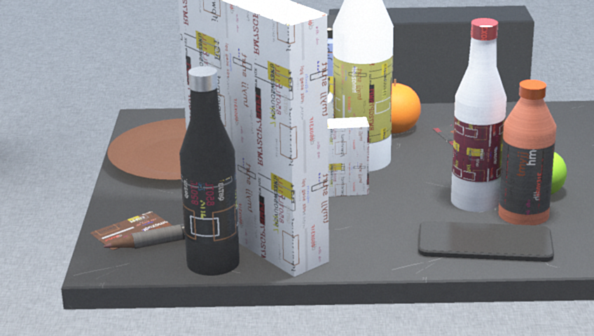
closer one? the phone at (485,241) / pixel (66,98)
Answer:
the phone at (485,241)
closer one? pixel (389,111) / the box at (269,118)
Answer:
the box at (269,118)
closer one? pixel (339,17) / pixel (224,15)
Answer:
pixel (224,15)
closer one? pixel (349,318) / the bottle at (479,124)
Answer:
the bottle at (479,124)
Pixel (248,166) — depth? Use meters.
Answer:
1.34 m
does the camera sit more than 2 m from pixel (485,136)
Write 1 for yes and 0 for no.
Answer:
0
